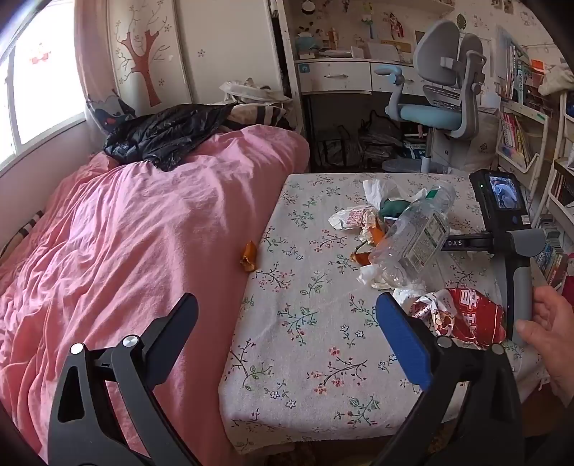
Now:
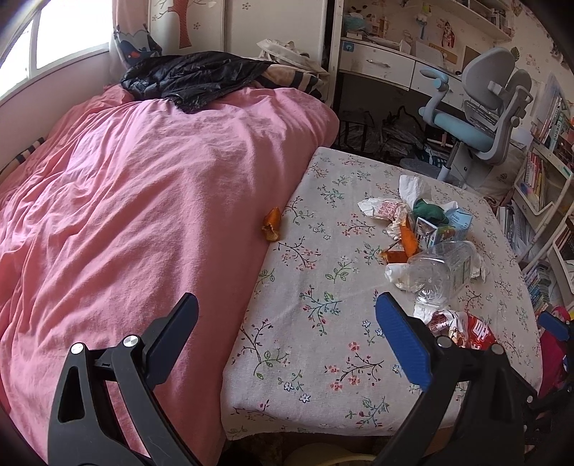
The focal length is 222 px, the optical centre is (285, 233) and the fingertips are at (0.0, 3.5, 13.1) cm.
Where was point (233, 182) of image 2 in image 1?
[207, 228]
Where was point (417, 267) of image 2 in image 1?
[389, 264]
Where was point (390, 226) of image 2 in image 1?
[361, 233]
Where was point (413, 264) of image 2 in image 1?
[384, 262]
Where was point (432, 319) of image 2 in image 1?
[413, 309]
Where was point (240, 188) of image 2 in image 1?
[214, 231]
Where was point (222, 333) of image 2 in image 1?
[213, 357]
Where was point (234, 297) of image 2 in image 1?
[221, 325]
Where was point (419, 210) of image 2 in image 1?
[384, 210]
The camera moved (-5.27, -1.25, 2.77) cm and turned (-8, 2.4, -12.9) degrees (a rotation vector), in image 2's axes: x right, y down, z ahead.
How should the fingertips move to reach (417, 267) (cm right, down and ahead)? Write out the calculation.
Match in image 1: (389, 264)
Lens distortion: too large to triangulate
Depth ~ 21.5 cm
Right of the camera ~ 14.8 cm
Down from the camera ~ 3.8 cm
From the fingertips = (right, down, depth) - fingertips = (14.8, 3.8, 21.5) - (0.0, 3.5, 13.1) = (14.8, 0.3, 8.4) cm
Would closing now pinch that exact spot? no
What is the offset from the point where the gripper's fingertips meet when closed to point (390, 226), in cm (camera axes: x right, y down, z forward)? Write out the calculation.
Match in image 1: (361, 233)
Lens distortion: too large to triangulate
Depth ~ 31.0 cm
Right of the camera ~ 15.9 cm
Down from the camera ~ -1.0 cm
From the fingertips = (right, down, depth) - fingertips = (15.9, -1.0, 31.0) - (0.0, 3.5, 13.1) = (15.9, -4.5, 17.9) cm
Would closing now pinch that exact spot? no
